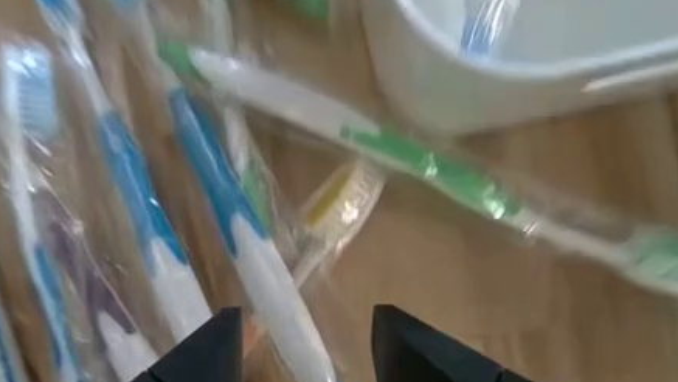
Q: Seen in this image, does the gripper lie right or left of the blue-and-white toothbrush seen at (176, 286)?
A: Right.
Q: To bring the blue-and-white toothbrush seen at (176, 286) to the white bin seen at (632, 25), is the motion to the right or to the left in the image?
A: Right.
Q: To get to the blue-and-white toothbrush seen at (176, 286), does the white bin seen at (632, 25) need to travel up or down in the frame?
A: Down.
